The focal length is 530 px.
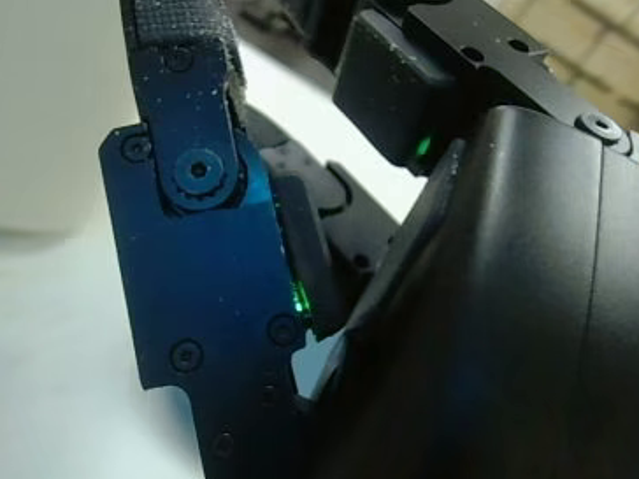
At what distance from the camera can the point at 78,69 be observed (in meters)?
0.192

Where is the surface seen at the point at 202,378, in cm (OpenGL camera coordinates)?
(-1.5, -1.8, -7.0)

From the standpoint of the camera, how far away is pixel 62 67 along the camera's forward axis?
7.49 inches

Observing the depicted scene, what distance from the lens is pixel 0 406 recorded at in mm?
182

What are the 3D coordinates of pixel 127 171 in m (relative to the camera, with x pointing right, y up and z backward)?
(-0.026, 0.009, -0.072)

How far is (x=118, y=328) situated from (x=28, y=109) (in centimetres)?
9.4

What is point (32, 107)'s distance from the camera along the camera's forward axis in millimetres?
197

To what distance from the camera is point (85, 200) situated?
229mm

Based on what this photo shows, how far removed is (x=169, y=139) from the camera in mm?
72

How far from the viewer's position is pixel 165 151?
72 mm

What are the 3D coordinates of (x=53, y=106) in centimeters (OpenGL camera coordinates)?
(-9.9, 5.0, -19.8)

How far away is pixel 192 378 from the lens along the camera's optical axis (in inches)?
2.76

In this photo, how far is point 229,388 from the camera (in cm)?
7.0
